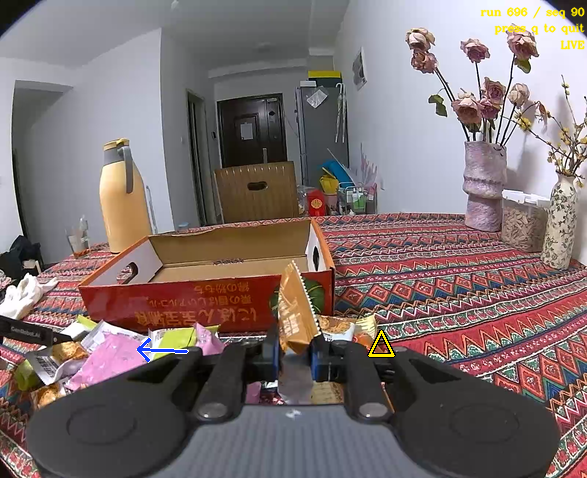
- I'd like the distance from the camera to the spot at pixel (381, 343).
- 266 millimeters
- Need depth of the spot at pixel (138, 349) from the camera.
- 240 millimeters
